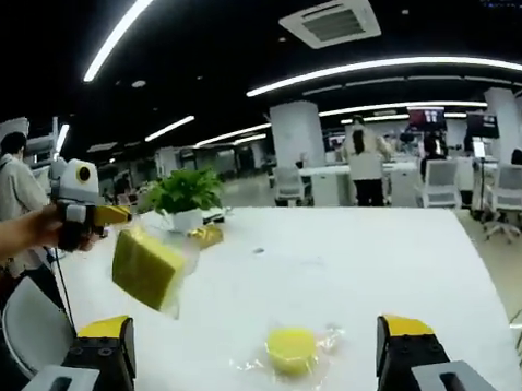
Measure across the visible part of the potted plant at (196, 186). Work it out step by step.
True size ≈ 29.0 cm
Edge pixels: (168, 215), (212, 171)
Size in pixels = √((212 - 168)² + (215 - 171)²) = 62 px
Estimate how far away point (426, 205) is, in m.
1.964
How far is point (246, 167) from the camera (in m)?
5.848
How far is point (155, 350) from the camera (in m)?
0.355
